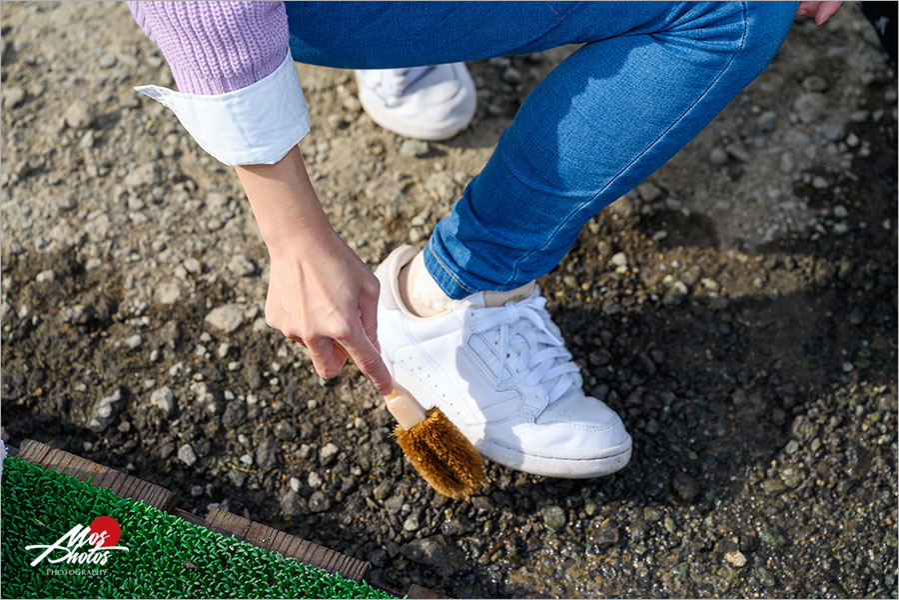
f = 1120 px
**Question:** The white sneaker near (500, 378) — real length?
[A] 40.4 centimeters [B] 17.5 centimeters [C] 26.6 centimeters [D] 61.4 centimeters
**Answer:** C

